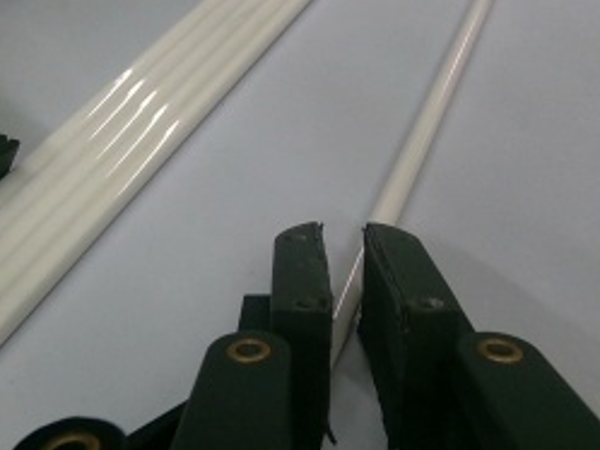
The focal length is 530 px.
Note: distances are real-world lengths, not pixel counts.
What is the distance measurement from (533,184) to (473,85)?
3.1 centimetres

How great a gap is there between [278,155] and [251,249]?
0.03m

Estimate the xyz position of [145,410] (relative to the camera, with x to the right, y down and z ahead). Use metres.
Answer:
(-0.032, 0.039, 0.109)

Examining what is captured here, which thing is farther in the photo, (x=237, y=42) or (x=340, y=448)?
(x=237, y=42)

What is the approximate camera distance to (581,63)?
0.433 feet

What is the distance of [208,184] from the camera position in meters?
0.13

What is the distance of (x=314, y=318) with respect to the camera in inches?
2.91

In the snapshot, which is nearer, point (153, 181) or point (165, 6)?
point (153, 181)

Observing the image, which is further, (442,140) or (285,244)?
(442,140)

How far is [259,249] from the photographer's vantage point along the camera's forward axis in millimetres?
122

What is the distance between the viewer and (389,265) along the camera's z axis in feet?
0.27

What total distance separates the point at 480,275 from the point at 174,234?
0.07 meters

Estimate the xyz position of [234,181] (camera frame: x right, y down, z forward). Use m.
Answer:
(-0.016, -0.011, 0.131)

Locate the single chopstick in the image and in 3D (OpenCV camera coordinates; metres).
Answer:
[442,102], at (0.036, -0.031, 0.133)

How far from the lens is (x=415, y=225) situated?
119 millimetres

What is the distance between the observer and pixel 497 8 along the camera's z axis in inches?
5.66

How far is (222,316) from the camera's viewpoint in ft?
0.38
